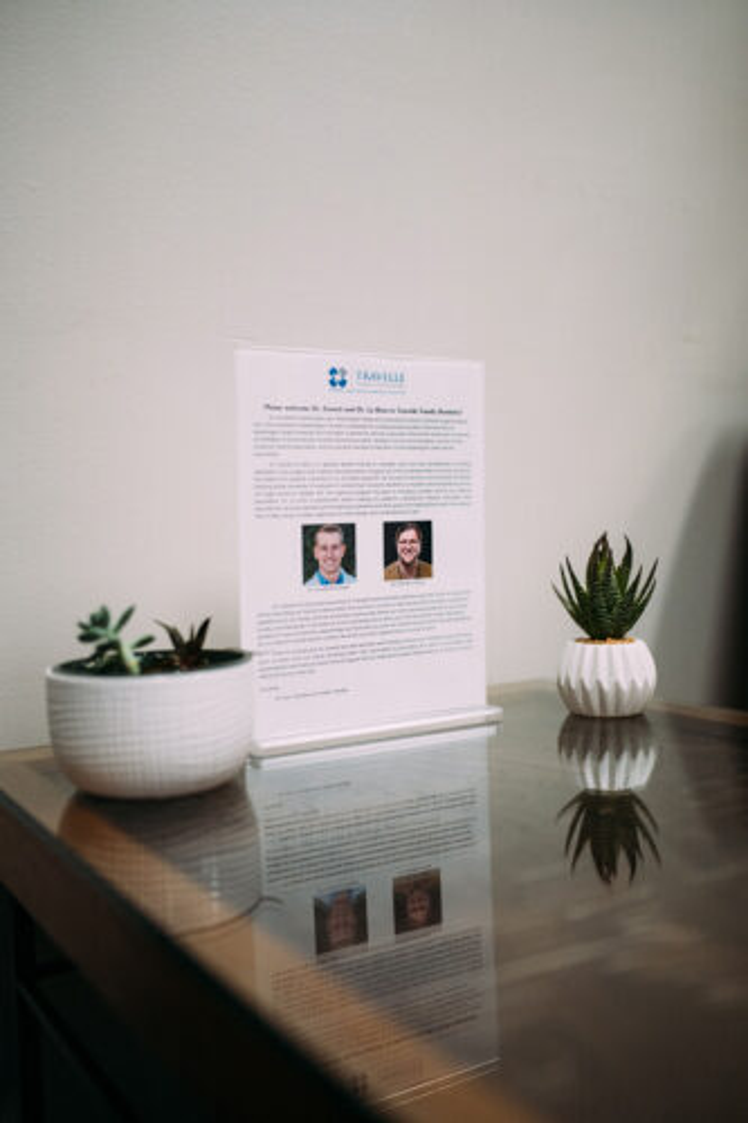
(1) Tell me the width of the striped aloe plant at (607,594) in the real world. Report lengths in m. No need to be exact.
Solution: 0.08 m
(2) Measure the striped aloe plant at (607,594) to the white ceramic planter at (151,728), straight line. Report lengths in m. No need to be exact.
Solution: 0.42 m
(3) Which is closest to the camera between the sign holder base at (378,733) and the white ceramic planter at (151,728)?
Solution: the white ceramic planter
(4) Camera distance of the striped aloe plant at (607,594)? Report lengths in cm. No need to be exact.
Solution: 125 cm
